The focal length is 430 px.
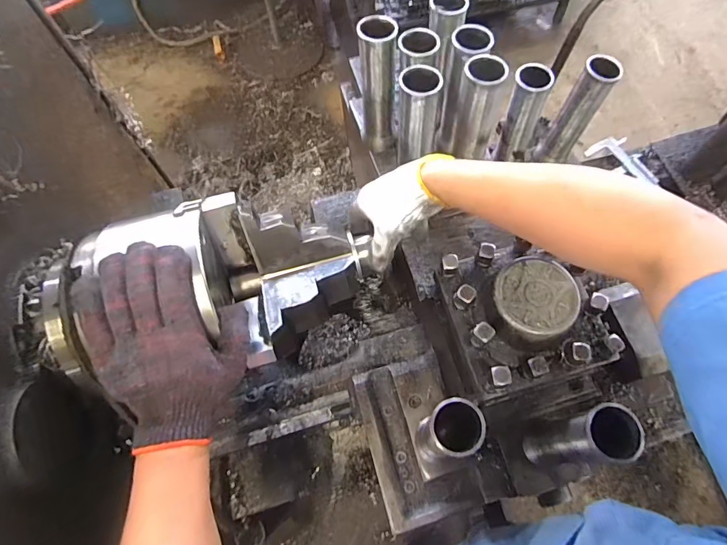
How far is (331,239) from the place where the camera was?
0.499 metres

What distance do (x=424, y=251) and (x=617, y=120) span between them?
5.625ft

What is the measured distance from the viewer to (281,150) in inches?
71.73

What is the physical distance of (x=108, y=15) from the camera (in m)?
2.019

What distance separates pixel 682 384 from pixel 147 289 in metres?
0.421

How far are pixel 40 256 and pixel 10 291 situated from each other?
0.048 metres

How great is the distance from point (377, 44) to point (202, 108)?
5.458 ft

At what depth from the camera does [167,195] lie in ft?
2.896

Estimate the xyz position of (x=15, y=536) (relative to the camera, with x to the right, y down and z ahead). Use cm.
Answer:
(-28.9, 22.1, 38.8)

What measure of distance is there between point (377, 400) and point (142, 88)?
1.991 metres

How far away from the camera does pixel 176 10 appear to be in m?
2.123

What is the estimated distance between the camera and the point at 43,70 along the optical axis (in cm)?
61.8

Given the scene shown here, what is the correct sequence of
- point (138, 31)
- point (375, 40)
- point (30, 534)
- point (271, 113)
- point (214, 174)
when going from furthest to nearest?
point (138, 31), point (271, 113), point (214, 174), point (375, 40), point (30, 534)

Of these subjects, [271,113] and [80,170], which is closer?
[80,170]

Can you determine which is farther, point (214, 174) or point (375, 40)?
point (214, 174)

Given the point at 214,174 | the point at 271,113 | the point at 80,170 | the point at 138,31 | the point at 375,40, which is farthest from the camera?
the point at 138,31

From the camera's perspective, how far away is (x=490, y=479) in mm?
530

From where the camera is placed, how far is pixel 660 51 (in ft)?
6.353

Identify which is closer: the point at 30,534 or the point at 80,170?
the point at 30,534

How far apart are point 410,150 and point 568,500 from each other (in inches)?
19.07

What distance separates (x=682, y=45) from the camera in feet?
6.203

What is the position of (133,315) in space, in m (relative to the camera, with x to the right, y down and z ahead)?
(-0.199, 0.038, 0.396)

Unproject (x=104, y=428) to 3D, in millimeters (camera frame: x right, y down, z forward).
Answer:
(-300, 182, 532)
